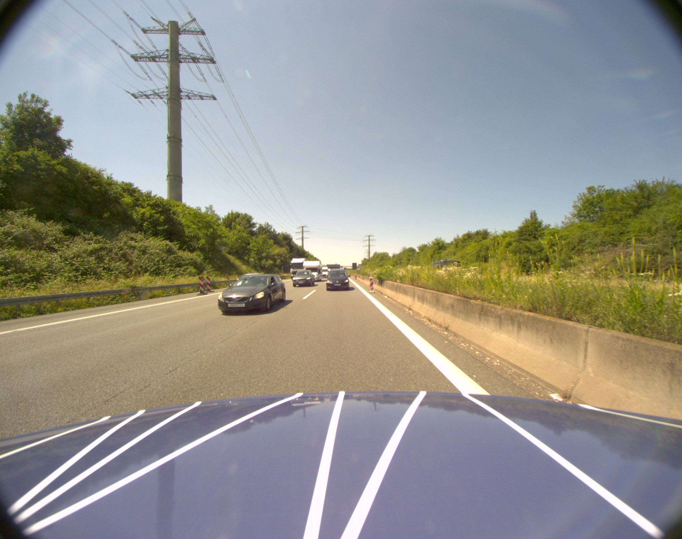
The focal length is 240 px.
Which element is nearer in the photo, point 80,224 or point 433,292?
point 433,292

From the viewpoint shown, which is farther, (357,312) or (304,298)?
(304,298)

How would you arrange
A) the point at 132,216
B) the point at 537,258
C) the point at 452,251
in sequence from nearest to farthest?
the point at 132,216, the point at 537,258, the point at 452,251

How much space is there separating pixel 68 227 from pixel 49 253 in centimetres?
406

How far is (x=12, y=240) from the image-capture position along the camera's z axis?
47.9 feet

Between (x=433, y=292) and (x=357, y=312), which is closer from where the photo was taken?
(x=433, y=292)

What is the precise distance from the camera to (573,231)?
3029cm

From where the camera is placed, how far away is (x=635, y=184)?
24.7 metres

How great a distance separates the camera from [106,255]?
18505 millimetres

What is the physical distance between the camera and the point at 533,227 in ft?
117

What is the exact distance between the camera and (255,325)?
24.5 ft

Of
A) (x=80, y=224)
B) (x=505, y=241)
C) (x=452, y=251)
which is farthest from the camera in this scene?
(x=452, y=251)

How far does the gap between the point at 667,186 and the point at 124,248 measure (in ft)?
169

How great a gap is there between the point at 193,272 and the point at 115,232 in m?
7.15

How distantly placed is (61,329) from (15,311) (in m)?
4.60

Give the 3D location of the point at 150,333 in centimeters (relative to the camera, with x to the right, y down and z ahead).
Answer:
(-547, 175, 684)

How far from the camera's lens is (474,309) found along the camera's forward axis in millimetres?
4576

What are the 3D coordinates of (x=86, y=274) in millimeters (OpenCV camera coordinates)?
(-16710, 180, 15617)

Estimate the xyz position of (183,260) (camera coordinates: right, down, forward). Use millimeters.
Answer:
(-17300, -1291, 26044)

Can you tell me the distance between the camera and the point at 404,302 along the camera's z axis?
31.7 ft

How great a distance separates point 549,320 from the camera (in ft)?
11.4

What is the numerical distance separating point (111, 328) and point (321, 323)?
21.9ft

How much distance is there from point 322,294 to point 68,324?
448 inches
